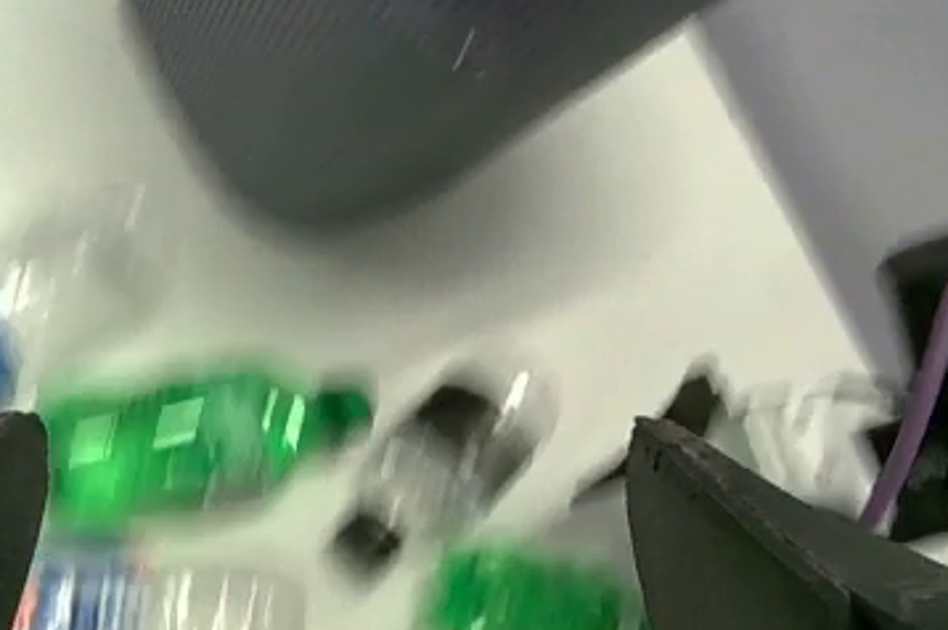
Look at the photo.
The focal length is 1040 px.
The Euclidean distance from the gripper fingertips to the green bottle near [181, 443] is 304 millimeters.
